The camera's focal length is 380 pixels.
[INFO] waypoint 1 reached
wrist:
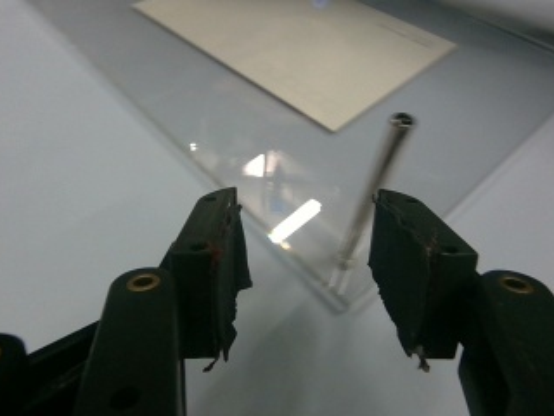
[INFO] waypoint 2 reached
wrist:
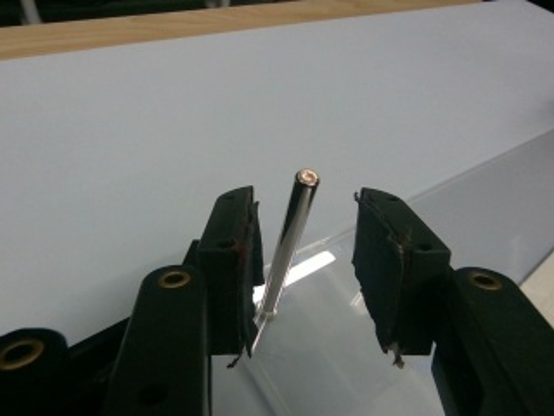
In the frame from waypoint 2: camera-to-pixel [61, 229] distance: 14.9 centimetres.
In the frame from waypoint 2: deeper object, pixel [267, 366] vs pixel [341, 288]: Pixel [341, 288].
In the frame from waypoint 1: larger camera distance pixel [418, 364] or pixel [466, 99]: Pixel [466, 99].
